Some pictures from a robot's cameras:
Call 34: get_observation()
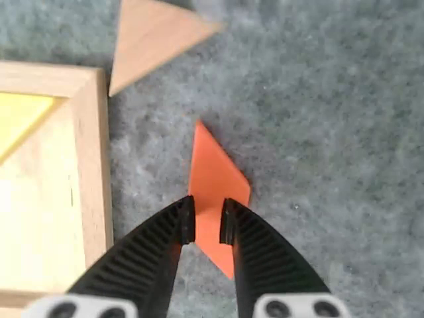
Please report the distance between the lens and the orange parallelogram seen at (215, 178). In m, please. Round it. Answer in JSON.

{"value_m": 0.12}

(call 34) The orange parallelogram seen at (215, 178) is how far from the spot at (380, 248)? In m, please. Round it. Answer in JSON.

{"value_m": 0.08}

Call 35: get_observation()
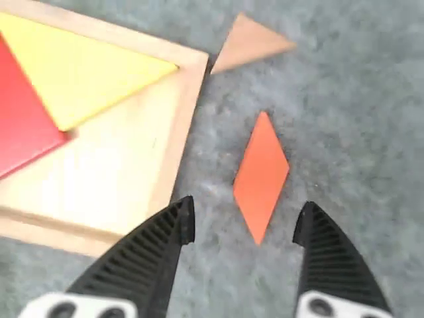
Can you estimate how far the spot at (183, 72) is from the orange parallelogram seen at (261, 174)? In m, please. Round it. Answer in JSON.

{"value_m": 0.07}

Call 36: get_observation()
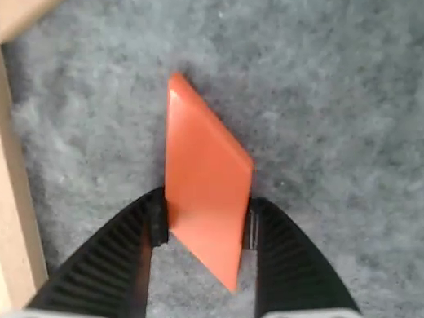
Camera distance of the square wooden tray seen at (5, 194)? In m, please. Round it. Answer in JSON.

{"value_m": 0.11}

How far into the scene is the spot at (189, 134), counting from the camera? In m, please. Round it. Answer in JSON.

{"value_m": 0.10}

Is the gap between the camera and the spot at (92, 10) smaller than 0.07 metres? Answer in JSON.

{"value": false}

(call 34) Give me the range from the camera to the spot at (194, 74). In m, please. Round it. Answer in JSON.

{"value_m": 0.11}

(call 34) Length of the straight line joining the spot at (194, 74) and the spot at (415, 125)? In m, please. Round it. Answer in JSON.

{"value_m": 0.09}

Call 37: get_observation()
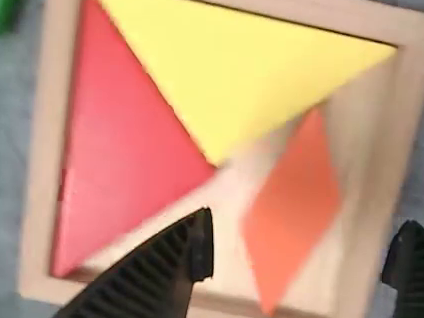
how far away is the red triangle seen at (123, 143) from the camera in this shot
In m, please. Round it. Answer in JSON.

{"value_m": 0.15}

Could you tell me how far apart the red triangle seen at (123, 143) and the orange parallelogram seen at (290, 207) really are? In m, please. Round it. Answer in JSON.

{"value_m": 0.06}

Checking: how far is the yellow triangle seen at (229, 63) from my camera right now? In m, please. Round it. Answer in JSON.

{"value_m": 0.15}

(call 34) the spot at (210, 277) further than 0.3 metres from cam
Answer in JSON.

{"value": false}

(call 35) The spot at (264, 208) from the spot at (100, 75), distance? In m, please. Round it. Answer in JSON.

{"value_m": 0.11}

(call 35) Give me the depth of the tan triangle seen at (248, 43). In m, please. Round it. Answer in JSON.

{"value_m": 0.16}

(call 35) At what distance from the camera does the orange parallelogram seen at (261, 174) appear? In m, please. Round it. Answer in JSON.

{"value_m": 0.17}

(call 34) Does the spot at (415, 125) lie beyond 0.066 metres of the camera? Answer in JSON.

{"value": true}

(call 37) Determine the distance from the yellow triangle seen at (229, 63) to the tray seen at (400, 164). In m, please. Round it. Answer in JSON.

{"value_m": 0.07}

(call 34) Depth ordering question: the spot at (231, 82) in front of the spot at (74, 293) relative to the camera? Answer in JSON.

{"value": false}

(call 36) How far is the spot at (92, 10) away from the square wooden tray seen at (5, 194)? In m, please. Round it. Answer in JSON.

{"value_m": 0.06}

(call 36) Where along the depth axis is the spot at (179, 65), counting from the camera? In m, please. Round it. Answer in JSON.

{"value_m": 0.10}

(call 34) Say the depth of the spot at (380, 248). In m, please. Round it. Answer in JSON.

{"value_m": 0.14}

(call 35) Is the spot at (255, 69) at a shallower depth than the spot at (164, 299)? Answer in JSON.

{"value": false}

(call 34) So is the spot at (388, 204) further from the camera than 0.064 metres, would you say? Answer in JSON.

{"value": true}

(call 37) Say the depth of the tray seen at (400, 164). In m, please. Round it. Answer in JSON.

{"value_m": 0.15}

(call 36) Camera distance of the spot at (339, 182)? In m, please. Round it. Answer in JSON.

{"value_m": 0.12}

